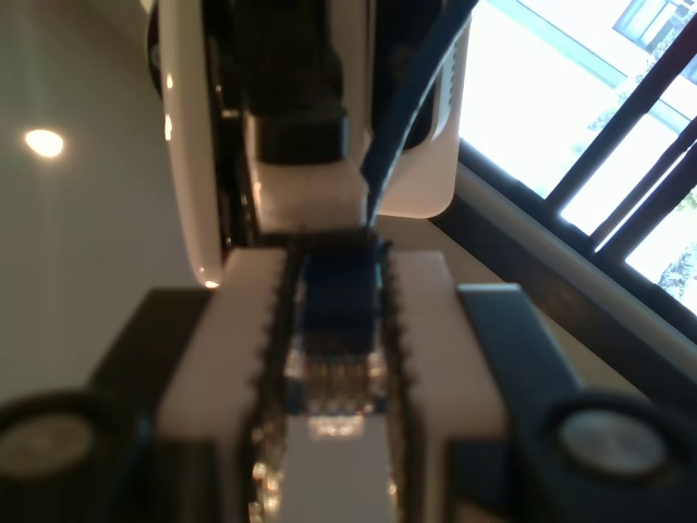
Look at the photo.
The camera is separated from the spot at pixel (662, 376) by 2.21 meters.
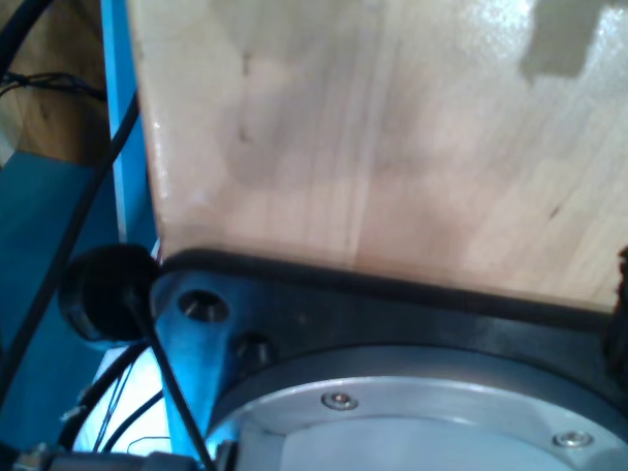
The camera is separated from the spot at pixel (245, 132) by 0.12 meters.
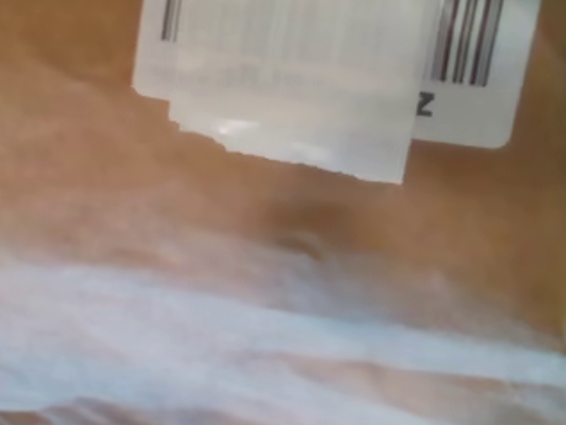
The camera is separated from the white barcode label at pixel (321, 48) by 0.21 meters.
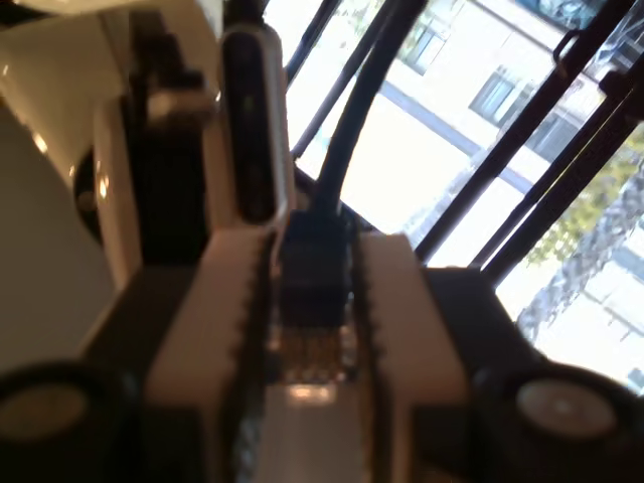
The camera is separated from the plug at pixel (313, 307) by 0.10 meters.
